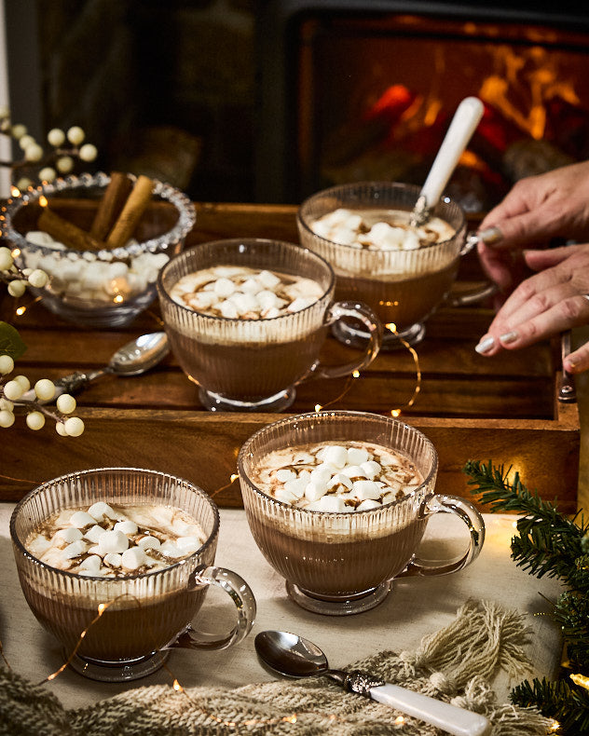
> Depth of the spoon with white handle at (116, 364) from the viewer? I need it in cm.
98 cm
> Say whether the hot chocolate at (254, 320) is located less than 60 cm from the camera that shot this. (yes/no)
no
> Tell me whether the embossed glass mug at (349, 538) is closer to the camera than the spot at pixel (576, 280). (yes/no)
yes
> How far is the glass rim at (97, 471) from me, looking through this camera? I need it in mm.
824 mm
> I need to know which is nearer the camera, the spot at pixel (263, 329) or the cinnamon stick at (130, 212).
the spot at pixel (263, 329)
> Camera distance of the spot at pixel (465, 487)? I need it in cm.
91 cm
